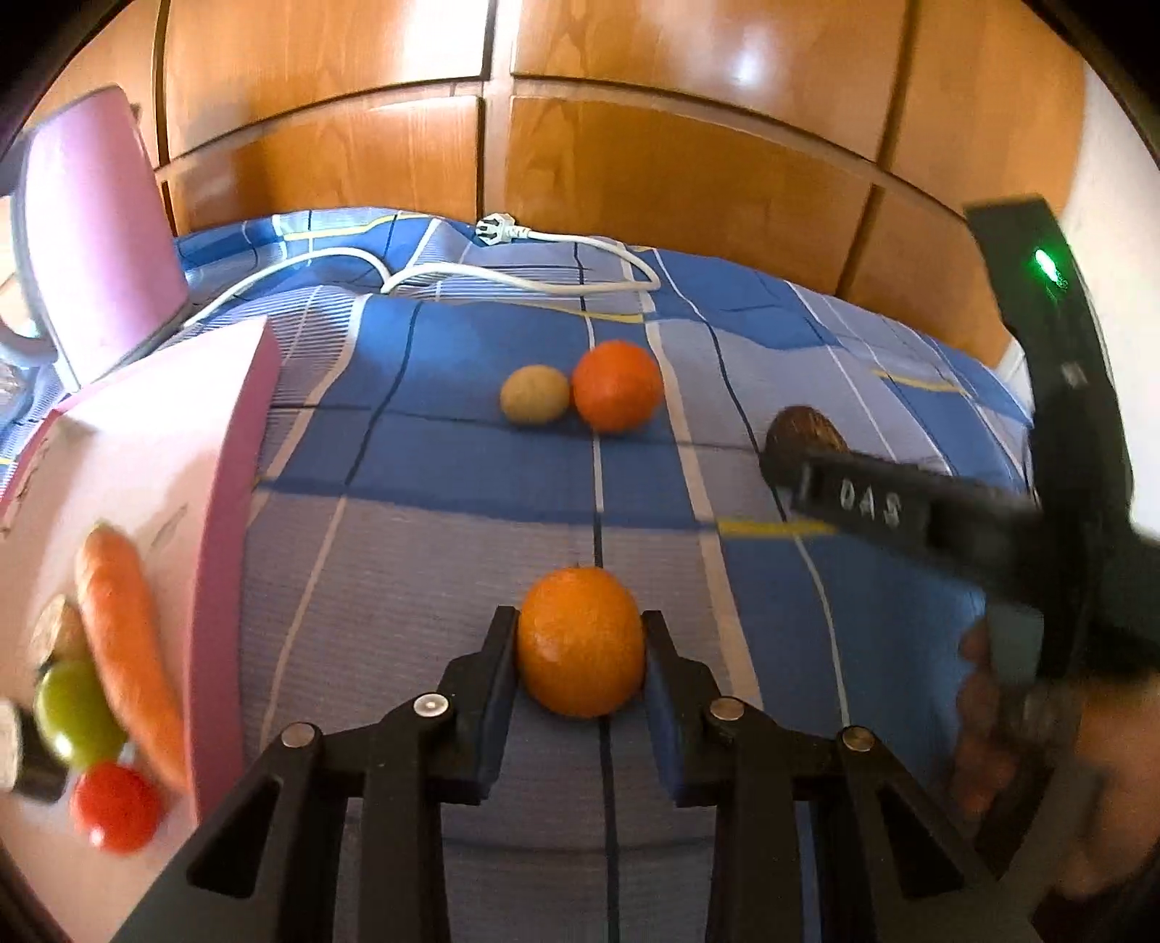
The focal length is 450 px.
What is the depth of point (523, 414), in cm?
17.6
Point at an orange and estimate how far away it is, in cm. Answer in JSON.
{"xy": [578, 633], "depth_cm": 9.6}
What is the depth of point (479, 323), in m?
0.216
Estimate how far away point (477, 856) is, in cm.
7.8
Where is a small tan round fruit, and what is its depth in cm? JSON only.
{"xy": [537, 394], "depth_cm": 17.3}
